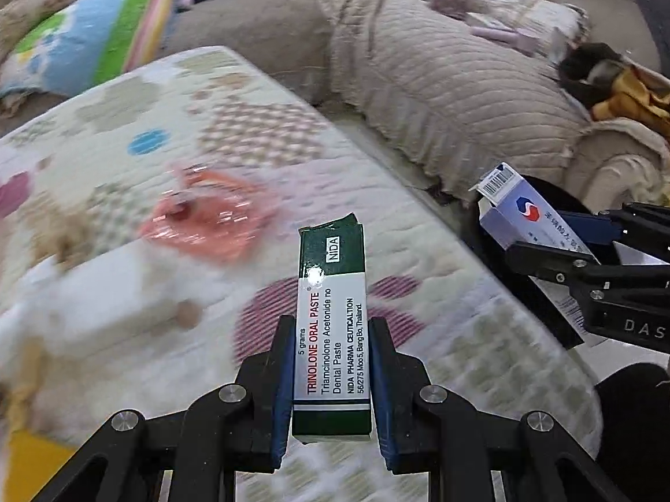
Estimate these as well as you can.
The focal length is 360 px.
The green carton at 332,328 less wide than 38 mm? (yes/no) yes
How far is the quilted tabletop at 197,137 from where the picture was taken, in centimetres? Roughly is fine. ~33 cm
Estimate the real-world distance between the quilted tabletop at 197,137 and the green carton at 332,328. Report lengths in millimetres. ~287 mm
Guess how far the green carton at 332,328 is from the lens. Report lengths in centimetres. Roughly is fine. ~11 cm
